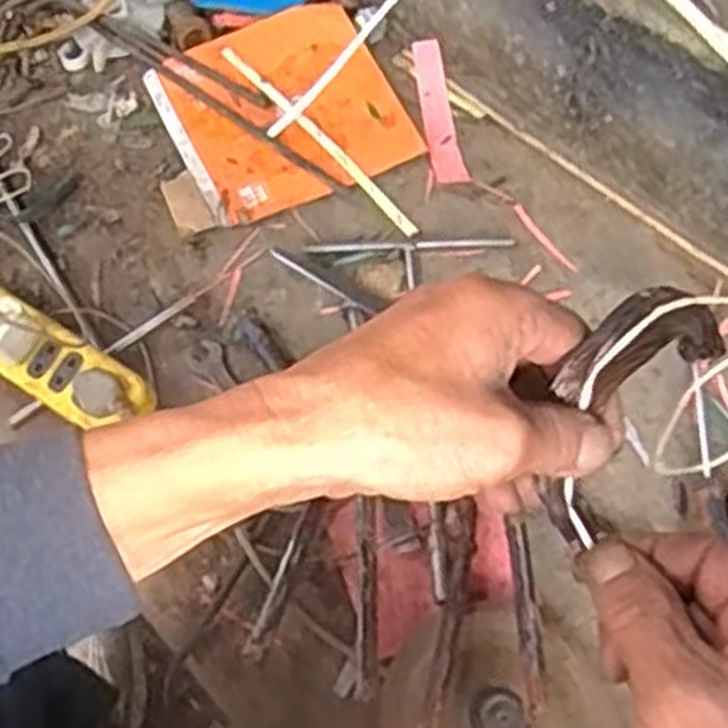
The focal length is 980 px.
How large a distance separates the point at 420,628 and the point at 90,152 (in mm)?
520

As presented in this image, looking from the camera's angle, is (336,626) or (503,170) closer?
(336,626)

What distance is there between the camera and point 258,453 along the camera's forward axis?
316 millimetres

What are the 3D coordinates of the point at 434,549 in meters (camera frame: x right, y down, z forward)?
(0.048, 0.129, 0.717)

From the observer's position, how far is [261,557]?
2.371ft

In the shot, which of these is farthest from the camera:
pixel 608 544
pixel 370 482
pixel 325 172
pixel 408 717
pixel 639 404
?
pixel 325 172

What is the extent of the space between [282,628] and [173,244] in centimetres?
33.8

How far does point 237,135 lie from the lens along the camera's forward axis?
0.892 meters

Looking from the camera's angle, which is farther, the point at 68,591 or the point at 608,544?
the point at 608,544

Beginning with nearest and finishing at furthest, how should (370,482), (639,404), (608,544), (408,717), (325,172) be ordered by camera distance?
(370,482)
(608,544)
(408,717)
(639,404)
(325,172)

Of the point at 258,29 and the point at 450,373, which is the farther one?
the point at 258,29

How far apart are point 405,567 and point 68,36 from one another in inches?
24.10

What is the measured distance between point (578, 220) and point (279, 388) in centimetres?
59.5

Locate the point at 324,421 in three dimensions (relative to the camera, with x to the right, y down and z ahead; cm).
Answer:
(-1.3, 1.8, 31.8)

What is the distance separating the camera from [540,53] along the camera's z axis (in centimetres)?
83.5

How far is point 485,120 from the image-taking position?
0.910m

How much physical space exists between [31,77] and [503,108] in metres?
0.466

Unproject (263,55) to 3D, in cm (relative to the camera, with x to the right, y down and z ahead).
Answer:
(-9.8, -30.1, 92.6)

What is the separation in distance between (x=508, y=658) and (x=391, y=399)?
40.7cm

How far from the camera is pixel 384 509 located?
0.736m

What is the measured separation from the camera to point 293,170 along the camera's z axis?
0.870 meters

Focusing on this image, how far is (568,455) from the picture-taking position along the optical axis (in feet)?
1.190

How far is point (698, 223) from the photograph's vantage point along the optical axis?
840mm
